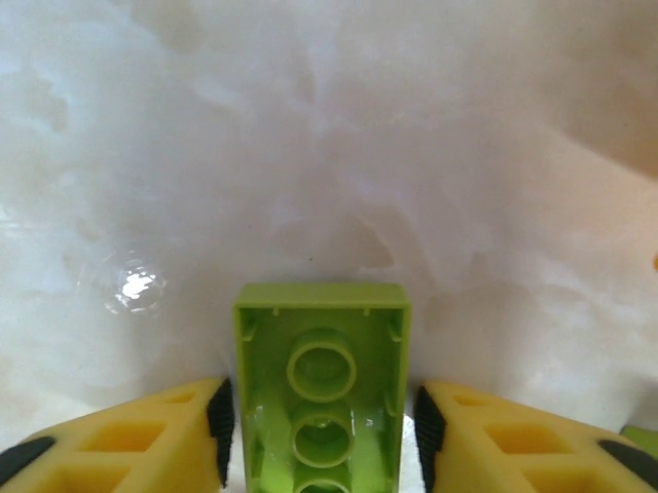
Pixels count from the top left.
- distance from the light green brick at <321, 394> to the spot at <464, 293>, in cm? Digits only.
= 3.6
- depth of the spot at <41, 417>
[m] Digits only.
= 0.095
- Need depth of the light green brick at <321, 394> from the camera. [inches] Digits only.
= 3.2
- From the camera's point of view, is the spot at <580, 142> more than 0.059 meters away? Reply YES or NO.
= YES
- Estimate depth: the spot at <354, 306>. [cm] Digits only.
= 7.5
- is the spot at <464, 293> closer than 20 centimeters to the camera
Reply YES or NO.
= YES
